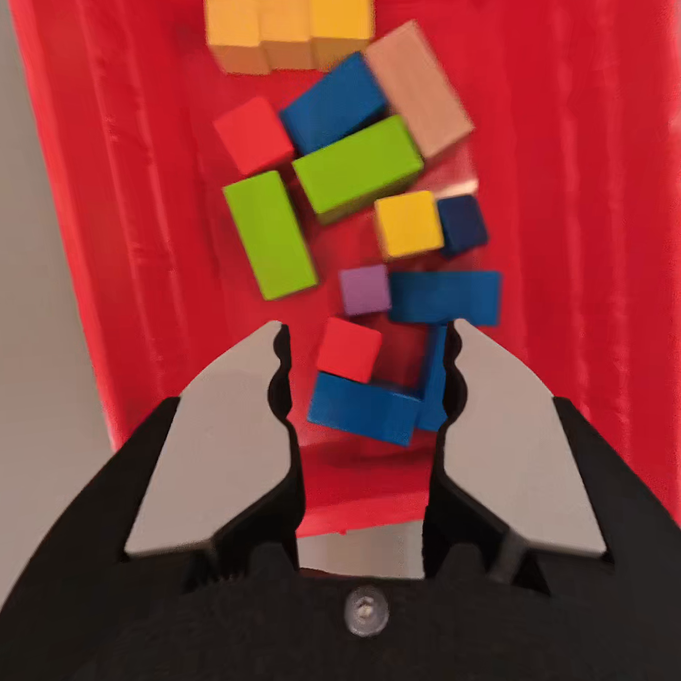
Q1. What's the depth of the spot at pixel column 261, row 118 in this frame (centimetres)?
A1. Approx. 19.4 centimetres

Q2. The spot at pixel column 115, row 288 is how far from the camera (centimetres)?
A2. Approx. 14.7 centimetres

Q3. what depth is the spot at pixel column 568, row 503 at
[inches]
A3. Approx. 2.4 inches

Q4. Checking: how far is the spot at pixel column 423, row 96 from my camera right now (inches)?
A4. Approx. 7.5 inches

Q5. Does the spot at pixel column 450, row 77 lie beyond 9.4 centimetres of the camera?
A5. Yes

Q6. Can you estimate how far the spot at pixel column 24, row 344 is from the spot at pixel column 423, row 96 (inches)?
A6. Approx. 10.6 inches

